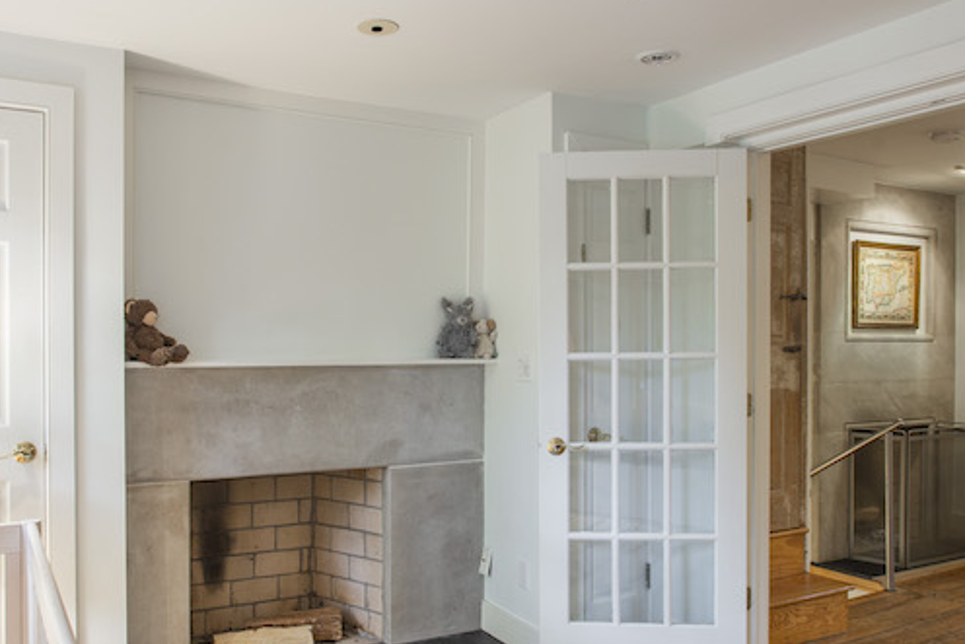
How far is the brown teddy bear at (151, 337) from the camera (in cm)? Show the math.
Endpoints: (151, 300), (151, 366)
Real span ~ 22.7 cm
Span in pixels = 366 - 300 = 66 px
Focal length ~ 840 px
Depth = focal length * real span / span in pixels = 840 * 22.7 / 66 = 288.9 cm
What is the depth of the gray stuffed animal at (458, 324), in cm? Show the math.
Endpoints: (464, 297), (464, 358)
Real span ~ 26.0 cm
Span in pixels = 358 - 297 = 61 px
Depth = focal length * real span / span in pixels = 840 * 26.0 / 61 = 358.0 cm
